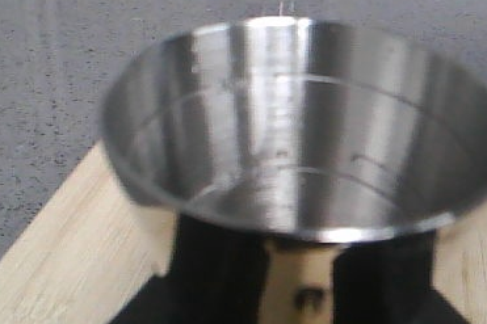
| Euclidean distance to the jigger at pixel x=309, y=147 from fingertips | 3 cm |
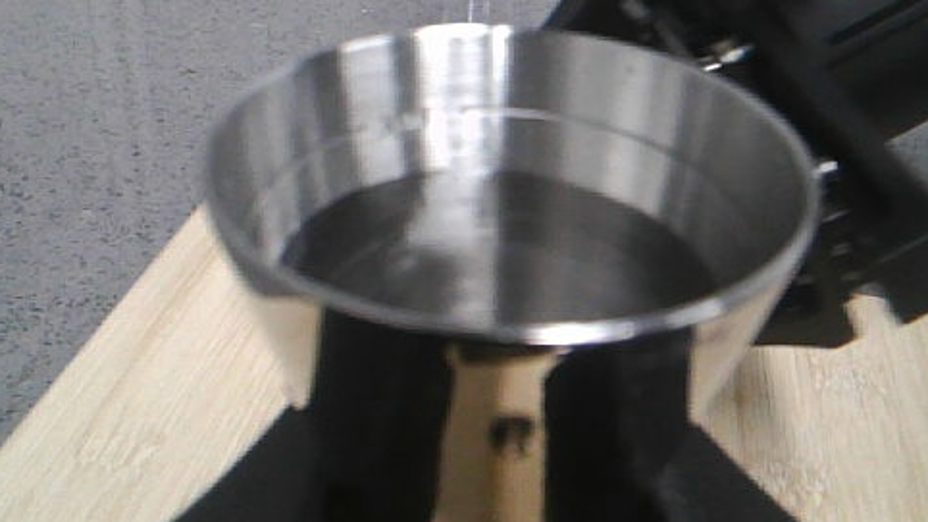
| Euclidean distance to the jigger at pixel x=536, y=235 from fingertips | 3 cm |
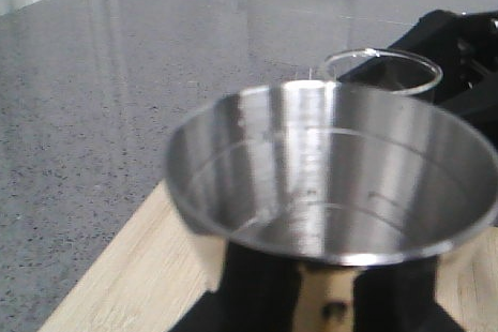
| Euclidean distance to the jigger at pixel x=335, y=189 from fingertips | 3 cm |
